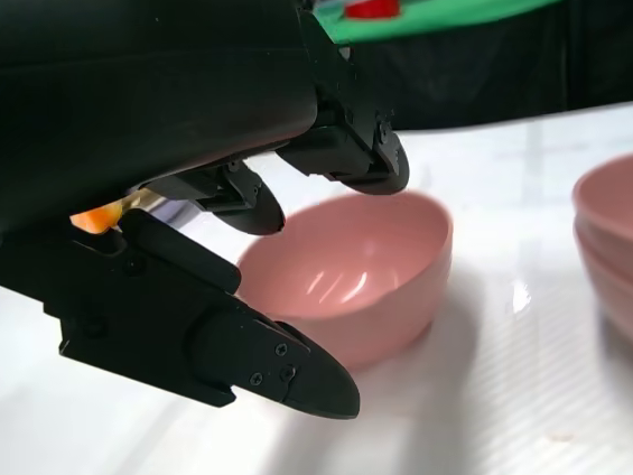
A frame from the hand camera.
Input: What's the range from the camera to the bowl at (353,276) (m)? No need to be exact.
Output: 0.27 meters
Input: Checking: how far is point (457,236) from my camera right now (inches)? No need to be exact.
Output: 12 inches
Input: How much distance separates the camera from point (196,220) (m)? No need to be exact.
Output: 0.48 meters
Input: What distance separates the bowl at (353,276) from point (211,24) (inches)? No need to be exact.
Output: 8 inches
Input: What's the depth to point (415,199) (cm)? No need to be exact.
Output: 24 centimeters
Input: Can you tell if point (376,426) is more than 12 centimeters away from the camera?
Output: yes
